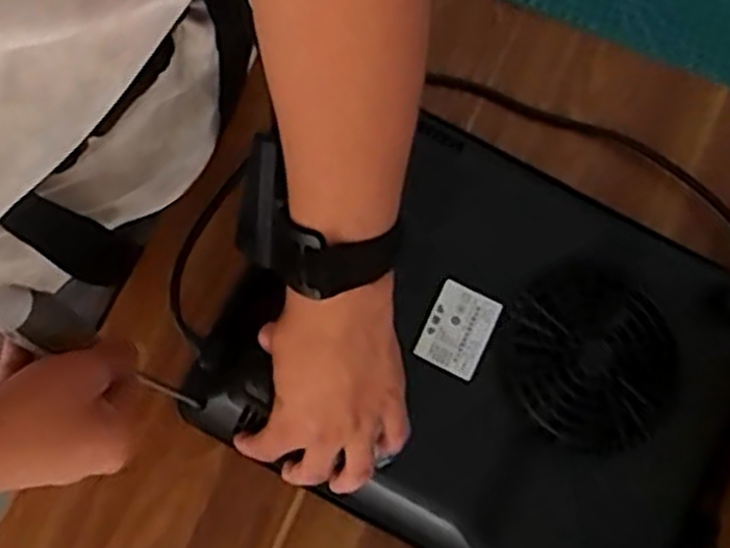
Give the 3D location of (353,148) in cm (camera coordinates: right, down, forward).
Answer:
(-0.5, -5.0, 31.7)

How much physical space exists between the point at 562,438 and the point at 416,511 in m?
0.105

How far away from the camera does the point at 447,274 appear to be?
535 mm

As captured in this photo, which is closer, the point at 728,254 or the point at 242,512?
the point at 242,512

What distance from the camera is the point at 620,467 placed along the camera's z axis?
1.730ft

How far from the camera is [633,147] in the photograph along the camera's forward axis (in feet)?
2.032

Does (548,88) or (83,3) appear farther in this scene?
(548,88)

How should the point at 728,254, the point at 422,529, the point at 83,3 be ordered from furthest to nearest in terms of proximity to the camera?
the point at 728,254 > the point at 422,529 > the point at 83,3

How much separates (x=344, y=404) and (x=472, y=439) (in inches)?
4.80

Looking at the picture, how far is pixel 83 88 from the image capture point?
0.309 meters

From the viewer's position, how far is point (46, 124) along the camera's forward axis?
0.987 ft

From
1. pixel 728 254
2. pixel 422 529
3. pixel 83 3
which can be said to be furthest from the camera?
pixel 728 254

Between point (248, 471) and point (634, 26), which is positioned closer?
point (248, 471)

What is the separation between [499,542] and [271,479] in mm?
154

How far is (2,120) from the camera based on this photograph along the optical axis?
0.287 meters

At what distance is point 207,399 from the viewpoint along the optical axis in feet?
1.701

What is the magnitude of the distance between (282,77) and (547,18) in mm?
384

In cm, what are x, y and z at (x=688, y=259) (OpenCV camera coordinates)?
(22.3, -1.0, 57.2)

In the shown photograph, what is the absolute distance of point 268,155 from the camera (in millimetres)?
391

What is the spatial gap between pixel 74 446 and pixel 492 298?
28.2cm

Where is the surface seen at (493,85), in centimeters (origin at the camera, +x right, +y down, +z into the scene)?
(9.8, -14.5, 61.9)

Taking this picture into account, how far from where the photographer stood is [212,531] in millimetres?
543
